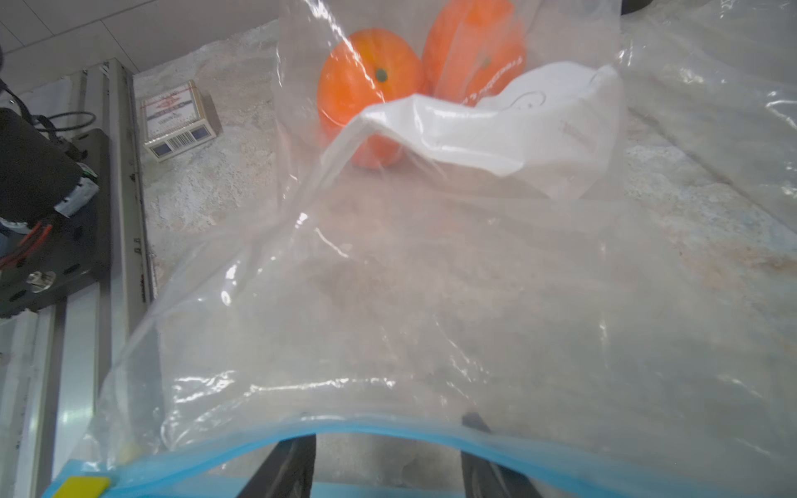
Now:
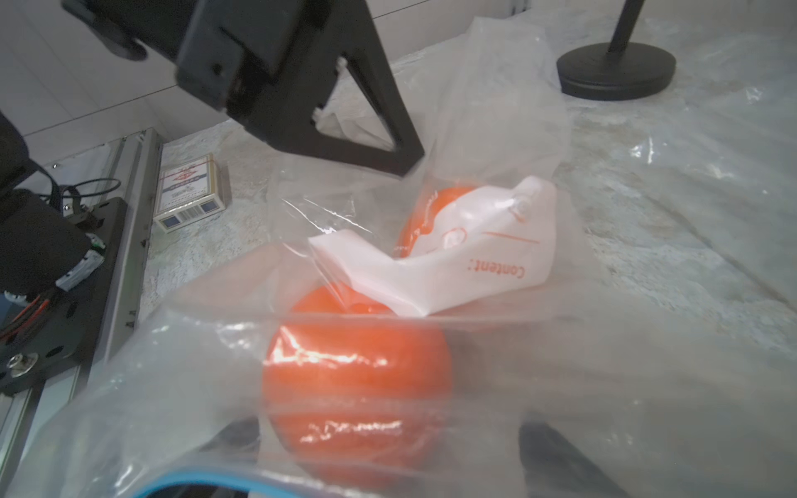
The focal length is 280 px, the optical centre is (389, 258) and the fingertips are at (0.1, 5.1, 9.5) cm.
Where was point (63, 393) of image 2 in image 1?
[88, 308]
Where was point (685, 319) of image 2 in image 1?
[649, 203]
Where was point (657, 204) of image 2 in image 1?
[632, 111]
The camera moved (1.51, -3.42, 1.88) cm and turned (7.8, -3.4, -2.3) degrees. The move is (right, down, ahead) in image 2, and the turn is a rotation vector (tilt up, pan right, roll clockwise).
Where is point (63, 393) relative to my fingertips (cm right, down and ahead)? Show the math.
Match in image 1: (88, 308)
Lens distortion: small, but non-square pixels can throw off triangulation
Depth ≈ 18.6 cm
Right of the camera ≈ -21.8 cm
Down from the camera ≈ 8.4 cm
From the fingertips = (right, down, depth) − fingertips = (-21.8, 8.4, 18.6) − (0.1, 5.1, 9.5) = (-21.9, 3.3, 9.1) cm
Between the fingers? no
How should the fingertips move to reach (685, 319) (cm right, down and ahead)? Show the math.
Match in image 1: (649, 203)
Lens distortion: small, but non-square pixels can throw off triangulation
Depth ≈ 15.5 cm
Right of the camera ≈ 16.5 cm
Down from the camera ≈ 3.2 cm
From the fingertips = (right, down, depth) − fingertips = (16.5, 3.2, 15.5) − (0.1, 5.1, 9.5) = (16.4, -1.9, 6.0) cm
Between the fingers? no
